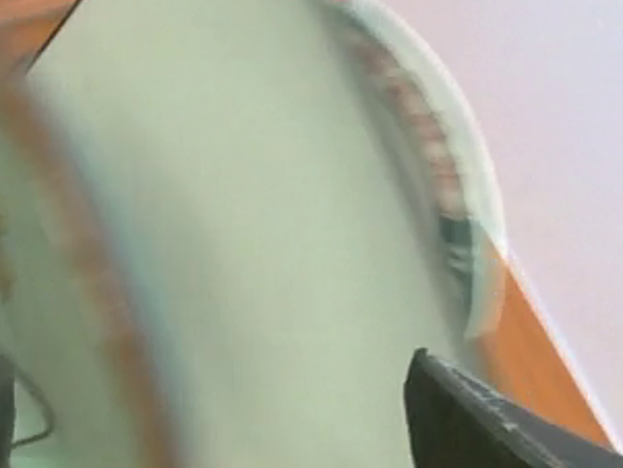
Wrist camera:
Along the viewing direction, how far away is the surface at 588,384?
587 mm
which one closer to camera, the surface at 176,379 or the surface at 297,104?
the surface at 297,104
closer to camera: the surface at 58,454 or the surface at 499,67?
the surface at 58,454
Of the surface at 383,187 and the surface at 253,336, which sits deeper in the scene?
the surface at 253,336
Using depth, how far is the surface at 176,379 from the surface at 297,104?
139 mm
